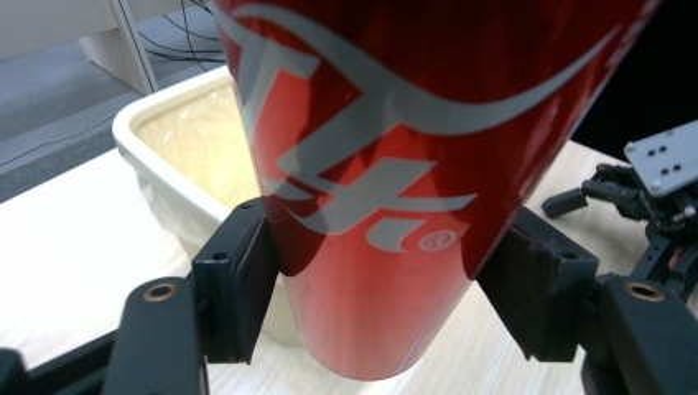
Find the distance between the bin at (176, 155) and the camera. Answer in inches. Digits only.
10
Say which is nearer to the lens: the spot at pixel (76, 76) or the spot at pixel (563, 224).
spot at pixel (563, 224)
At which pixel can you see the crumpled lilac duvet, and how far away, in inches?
not in frame
